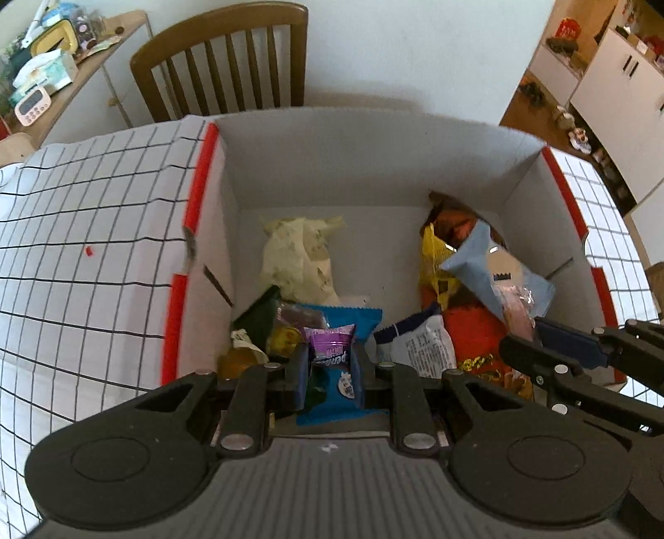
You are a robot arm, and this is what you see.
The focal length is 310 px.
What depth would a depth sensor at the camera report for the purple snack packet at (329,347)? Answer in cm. 14.6 cm
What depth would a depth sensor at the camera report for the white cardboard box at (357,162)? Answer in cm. 24.3 cm
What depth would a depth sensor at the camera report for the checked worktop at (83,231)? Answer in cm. 27.5 cm
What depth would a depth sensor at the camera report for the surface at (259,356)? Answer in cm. 18.7 cm
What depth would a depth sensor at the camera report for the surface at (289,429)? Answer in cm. 20.4 cm
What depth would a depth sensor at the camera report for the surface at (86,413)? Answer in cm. 19.9 cm
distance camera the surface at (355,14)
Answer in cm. 67.9 cm
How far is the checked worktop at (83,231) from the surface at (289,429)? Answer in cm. 31.1 cm
